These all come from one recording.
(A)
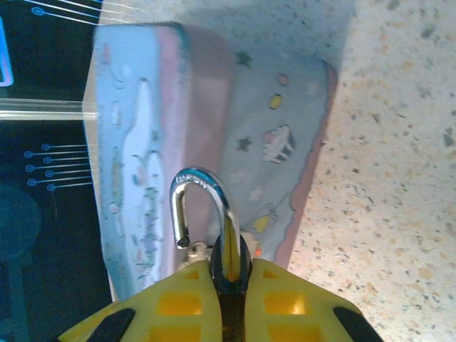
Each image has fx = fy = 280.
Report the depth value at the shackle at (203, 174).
About 7.8 cm.
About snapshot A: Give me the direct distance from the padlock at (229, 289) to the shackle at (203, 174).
About 3.2 cm.
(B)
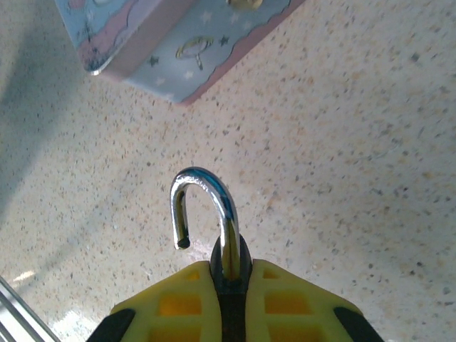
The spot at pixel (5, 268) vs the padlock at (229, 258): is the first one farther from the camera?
Yes.
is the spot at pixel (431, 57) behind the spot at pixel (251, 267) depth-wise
Yes.
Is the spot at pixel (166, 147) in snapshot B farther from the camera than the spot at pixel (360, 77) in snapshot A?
Yes.
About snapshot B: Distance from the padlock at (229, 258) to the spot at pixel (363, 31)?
About 14.2 cm.
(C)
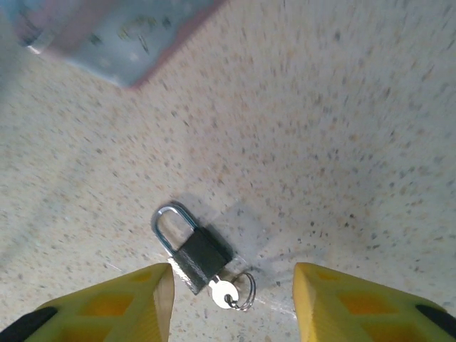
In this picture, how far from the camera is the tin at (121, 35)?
About 15.7 cm.
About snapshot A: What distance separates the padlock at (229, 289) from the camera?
About 7.4 cm.
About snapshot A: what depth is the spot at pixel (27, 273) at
About 63.6 cm.
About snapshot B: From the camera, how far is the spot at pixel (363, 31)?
About 14.8 cm.
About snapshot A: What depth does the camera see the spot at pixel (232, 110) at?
About 9.4 cm.
